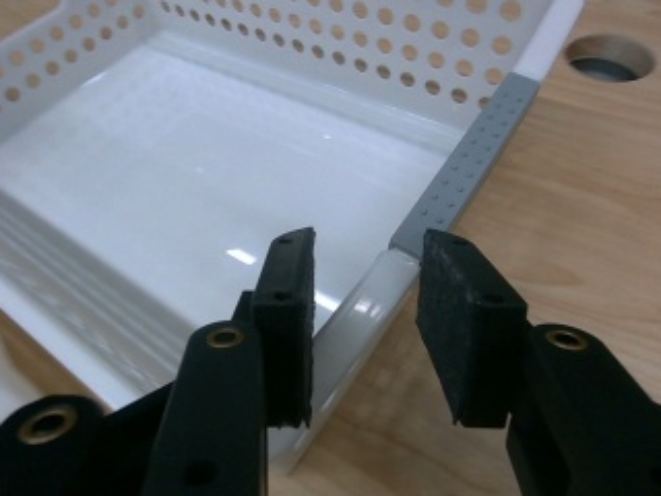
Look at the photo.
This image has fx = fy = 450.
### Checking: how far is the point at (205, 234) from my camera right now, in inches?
8.9 inches

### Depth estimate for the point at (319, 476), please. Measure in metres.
0.158 metres

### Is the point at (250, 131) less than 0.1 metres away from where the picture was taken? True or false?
false

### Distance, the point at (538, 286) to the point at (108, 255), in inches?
8.0 inches

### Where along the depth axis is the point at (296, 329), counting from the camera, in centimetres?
7.5 centimetres

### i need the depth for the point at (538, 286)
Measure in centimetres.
19.3 centimetres

